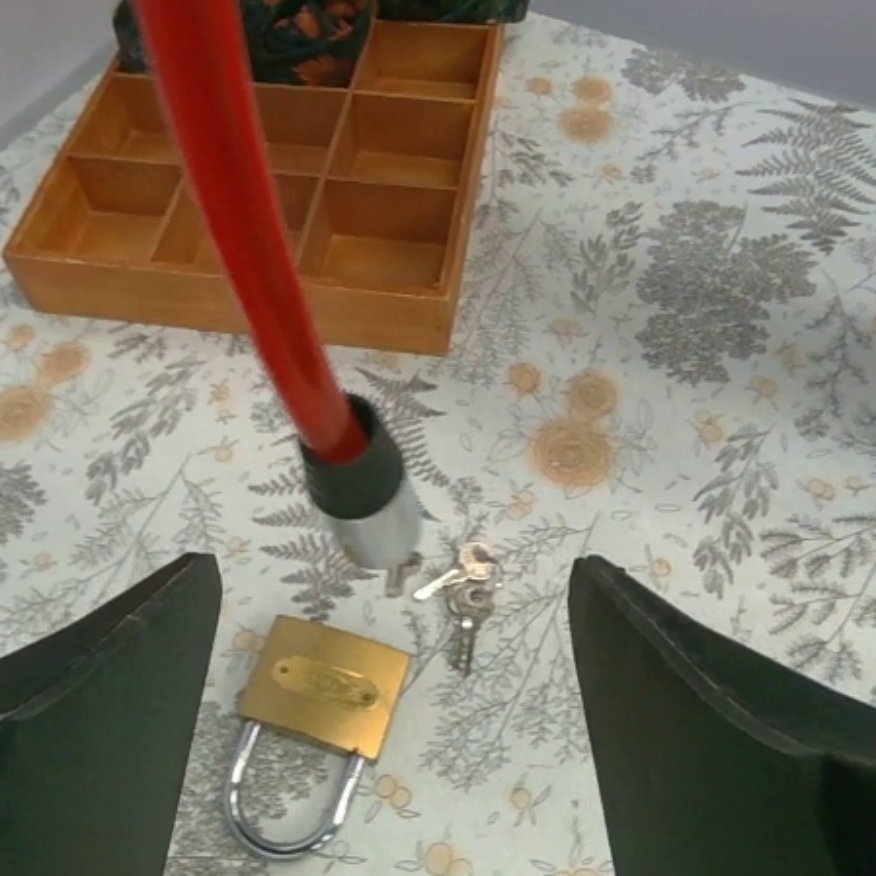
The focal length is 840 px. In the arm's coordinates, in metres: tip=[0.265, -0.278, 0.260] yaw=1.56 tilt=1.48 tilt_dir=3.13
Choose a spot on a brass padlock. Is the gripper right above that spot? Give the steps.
Brass padlock: pixel (324, 687)
Spot straight below the gripper: (424, 841)
Offset right in the image ≈ -0.043 m
Offset up in the image ≈ 0.061 m
Image right, in the arm's axes = (cos(yaw), sin(yaw)) = (cos(1.56), sin(1.56)) = (0.011, 1.000)
Image up, in the arm's axes = (-sin(yaw), cos(yaw)) = (-1.000, 0.011)
Move = offset right × image right + offset up × image up = -0.043 × (0.011, 1.000) + 0.061 × (-1.000, 0.011) = (-0.061, -0.042) m
Target = tip + move = (0.265, -0.278) + (-0.061, -0.042) = (0.204, -0.320) m
Distance to move = √((-0.061)² + (-0.042)²) = 0.074 m
Lined up (within 0.02 m)? 0.074 ≥ 0.02, so no
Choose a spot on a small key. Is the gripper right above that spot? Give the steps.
Small key: pixel (467, 596)
Spot straight below the gripper: (424, 841)
Offset right in the image ≈ 0.023 m
Offset up in the image ≈ 0.109 m
Image right, in the arm's axes = (cos(yaw), sin(yaw)) = (cos(1.56), sin(1.56)) = (0.011, 1.000)
Image up, in the arm's axes = (-sin(yaw), cos(yaw)) = (-1.000, 0.011)
Move = offset right × image right + offset up × image up = 0.023 × (0.011, 1.000) + 0.109 × (-1.000, 0.011) = (-0.109, 0.024) m
Target = tip + move = (0.265, -0.278) + (-0.109, 0.024) = (0.156, -0.254) m
Distance to move = √((-0.109)² + 0.024²) = 0.112 m
Lined up (within 0.02 m)? 0.112 ≥ 0.02, so no
